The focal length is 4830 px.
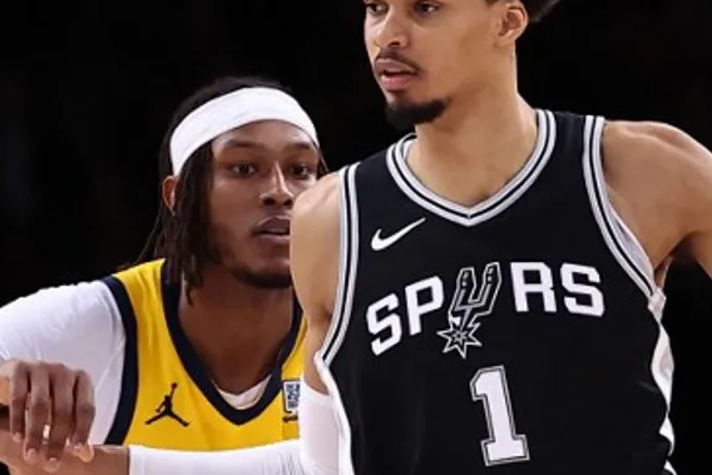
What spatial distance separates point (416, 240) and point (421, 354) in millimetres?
300

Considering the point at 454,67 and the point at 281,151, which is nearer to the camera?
the point at 454,67

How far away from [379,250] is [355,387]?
0.88 feet

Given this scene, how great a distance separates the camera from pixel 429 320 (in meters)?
8.11

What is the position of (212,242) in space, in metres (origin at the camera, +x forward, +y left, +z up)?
(10.24, 0.30, -0.01)

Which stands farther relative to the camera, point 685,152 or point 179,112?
point 179,112

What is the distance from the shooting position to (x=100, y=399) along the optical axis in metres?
9.91

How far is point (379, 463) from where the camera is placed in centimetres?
821

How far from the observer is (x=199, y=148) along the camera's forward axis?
10545 mm

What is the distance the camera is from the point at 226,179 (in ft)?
33.9

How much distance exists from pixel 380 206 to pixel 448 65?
1.04 feet

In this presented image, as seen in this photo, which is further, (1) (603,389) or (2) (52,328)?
(2) (52,328)

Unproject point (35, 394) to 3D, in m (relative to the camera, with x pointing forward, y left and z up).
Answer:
(8.01, 0.53, -0.26)

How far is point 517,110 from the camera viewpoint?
334 inches

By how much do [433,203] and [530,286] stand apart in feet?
1.26

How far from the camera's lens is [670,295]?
1677 cm

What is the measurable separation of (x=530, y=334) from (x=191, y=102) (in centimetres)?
304

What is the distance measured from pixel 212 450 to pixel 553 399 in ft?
6.56

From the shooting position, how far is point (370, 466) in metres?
8.21

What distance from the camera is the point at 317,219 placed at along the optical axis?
339 inches

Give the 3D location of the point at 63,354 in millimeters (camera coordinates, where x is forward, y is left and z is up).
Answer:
(9790, 592, -236)
